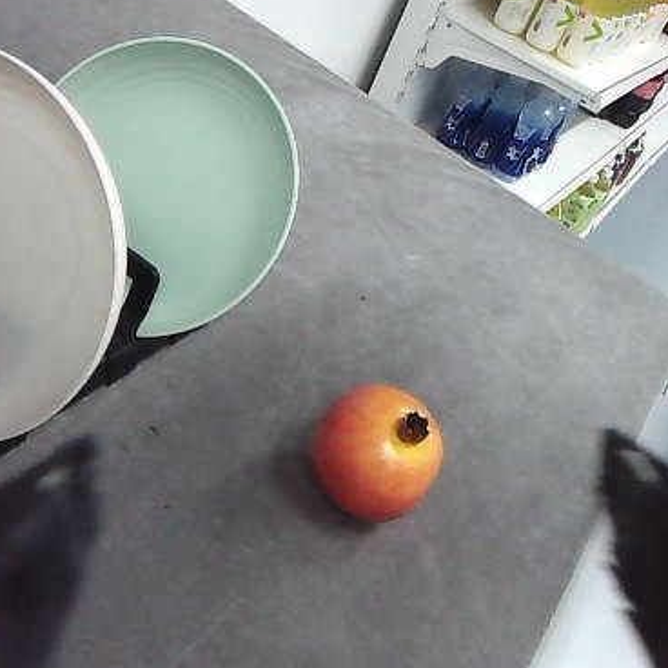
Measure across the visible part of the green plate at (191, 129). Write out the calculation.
True size ≈ 18.7 cm
Edge pixels: (153, 39), (237, 302)
Size in the image = √((237 − 153)² + (302 − 39)²) = 276 px
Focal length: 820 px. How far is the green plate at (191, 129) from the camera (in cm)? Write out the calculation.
Distance = focal length × true size / size in the image = 820 × 18.7 / 276 = 55.6 cm
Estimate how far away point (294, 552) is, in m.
0.477
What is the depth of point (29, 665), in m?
0.099
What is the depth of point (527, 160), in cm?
190.0
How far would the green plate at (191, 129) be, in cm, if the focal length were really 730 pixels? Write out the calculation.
Distance = focal length × true size / size in the image = 730 × 18.7 / 276 = 49.5 cm
